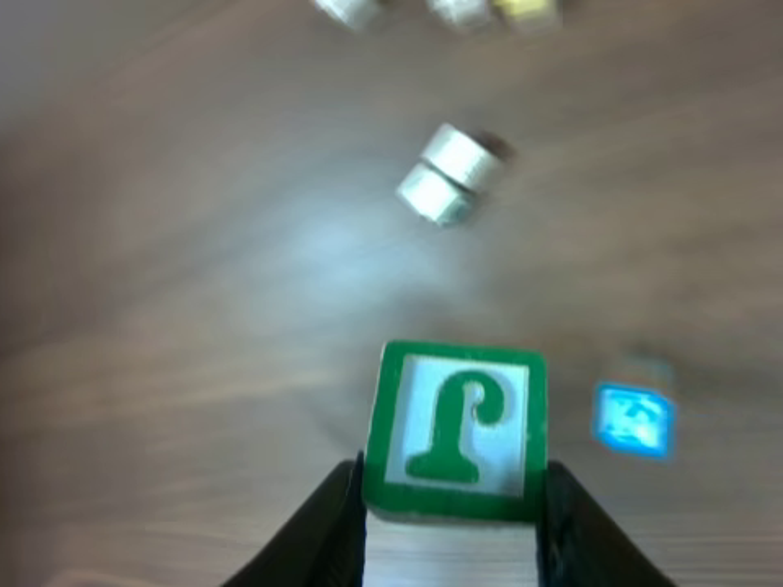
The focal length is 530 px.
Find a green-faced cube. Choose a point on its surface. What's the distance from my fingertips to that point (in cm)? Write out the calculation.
Where the fingertips would meet: at (452, 486), depth: about 9.5 cm
Green-faced cube: at (455, 439), depth: about 9.3 cm
Ahead = object depth - fingertip depth = 9.3 - 9.5 = -0.2 cm
Right of the fingertips: about 0.1 cm
Down from the fingertips: about -0.9 cm
Distance = sqrt(ahead^2 + right^2 + down^2) = sqrt((-0.2)^2 + 0.1^2 + (-0.9)^2) = 0.9 cm
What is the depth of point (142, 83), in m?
0.57
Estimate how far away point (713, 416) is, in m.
0.36
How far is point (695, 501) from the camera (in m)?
0.36
